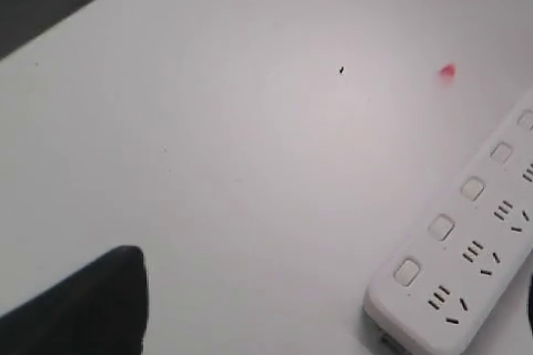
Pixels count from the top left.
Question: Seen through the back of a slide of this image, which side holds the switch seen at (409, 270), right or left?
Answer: left

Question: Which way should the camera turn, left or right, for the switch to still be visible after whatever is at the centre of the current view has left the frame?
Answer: right

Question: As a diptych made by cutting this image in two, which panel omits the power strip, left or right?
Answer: left

